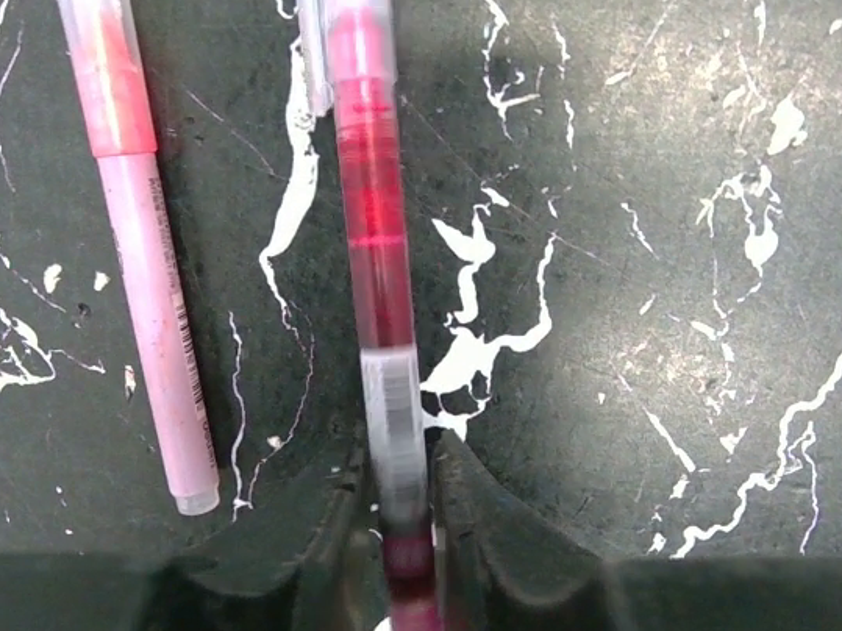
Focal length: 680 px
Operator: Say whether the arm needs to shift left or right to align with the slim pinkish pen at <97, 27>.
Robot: left
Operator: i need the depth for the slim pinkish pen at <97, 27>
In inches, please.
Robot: around 5.0 inches
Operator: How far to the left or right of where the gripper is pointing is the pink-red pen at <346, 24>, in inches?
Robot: left by 0.3 inches
